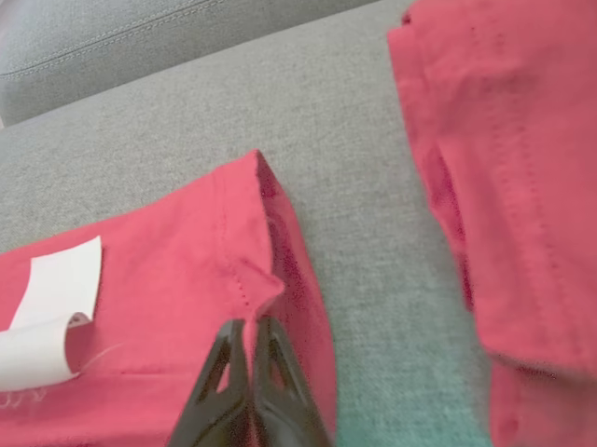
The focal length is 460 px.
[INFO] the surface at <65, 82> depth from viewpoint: 18 inches
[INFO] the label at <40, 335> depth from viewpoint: 4 inches
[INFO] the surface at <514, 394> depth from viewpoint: 4 inches
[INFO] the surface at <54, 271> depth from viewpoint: 5 inches
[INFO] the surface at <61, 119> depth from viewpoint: 11 inches
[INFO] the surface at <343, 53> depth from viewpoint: 9 inches
